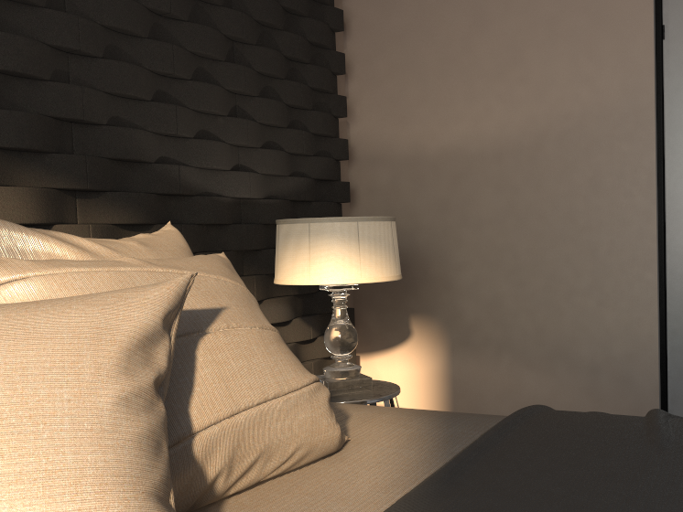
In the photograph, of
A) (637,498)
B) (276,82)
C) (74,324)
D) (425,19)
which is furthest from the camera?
(425,19)

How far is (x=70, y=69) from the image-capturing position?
2.46m

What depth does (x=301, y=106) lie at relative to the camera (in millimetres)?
3490

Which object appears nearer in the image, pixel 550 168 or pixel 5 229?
pixel 5 229

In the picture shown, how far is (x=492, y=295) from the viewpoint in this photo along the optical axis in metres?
3.66

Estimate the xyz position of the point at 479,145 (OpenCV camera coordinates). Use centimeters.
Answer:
(63, -51, 367)

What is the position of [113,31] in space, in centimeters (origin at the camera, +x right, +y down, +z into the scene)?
(-69, -69, 259)

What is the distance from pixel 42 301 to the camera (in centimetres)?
112

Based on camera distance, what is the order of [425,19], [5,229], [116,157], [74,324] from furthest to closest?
1. [425,19]
2. [116,157]
3. [5,229]
4. [74,324]

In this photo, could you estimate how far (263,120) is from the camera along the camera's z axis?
10.6 feet

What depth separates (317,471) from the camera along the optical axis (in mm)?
1448

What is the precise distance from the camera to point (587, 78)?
3411 millimetres

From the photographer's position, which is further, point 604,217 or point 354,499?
point 604,217

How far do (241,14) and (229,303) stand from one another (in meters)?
1.93

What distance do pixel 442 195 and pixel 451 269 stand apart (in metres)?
0.35

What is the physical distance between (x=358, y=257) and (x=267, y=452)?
4.73 ft

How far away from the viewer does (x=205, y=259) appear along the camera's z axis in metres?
1.62

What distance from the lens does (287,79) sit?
136 inches

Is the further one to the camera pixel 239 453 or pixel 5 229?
pixel 5 229

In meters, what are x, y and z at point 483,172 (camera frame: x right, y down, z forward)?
(0.65, -0.39, 3.66)

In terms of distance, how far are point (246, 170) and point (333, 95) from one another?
770mm

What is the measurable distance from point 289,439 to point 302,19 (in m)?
2.54

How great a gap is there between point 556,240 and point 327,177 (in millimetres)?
1059
